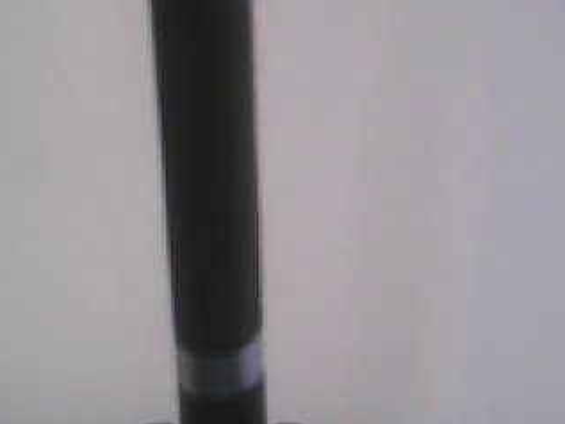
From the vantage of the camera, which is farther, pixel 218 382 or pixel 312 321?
pixel 312 321

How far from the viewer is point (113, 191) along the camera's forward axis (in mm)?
700

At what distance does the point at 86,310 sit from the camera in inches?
29.96

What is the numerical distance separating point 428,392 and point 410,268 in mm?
106

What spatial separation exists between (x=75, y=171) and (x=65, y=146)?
0.022 m

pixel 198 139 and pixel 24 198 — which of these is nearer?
pixel 198 139

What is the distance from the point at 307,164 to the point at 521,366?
0.692 feet

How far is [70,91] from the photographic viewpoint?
26.57 inches

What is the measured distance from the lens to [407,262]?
643mm

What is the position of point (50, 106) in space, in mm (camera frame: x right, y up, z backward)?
(-182, 84, -686)

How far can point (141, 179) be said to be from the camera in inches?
27.03

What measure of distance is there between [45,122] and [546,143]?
37.4cm

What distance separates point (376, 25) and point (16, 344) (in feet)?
1.487

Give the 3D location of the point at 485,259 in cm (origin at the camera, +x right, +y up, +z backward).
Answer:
(14.0, -3.3, -62.4)

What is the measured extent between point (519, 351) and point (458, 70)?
0.681 ft

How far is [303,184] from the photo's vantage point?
2.120 feet

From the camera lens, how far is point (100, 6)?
25.17 inches

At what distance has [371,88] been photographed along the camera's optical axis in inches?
23.75

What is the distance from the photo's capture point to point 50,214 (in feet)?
2.392

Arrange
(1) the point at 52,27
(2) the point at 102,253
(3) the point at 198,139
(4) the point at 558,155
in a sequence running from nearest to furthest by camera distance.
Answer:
(3) the point at 198,139, (4) the point at 558,155, (1) the point at 52,27, (2) the point at 102,253

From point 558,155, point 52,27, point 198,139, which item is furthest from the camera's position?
point 52,27

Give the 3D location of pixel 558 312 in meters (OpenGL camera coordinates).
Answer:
(0.189, -0.070, -0.622)

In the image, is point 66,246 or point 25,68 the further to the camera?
point 66,246
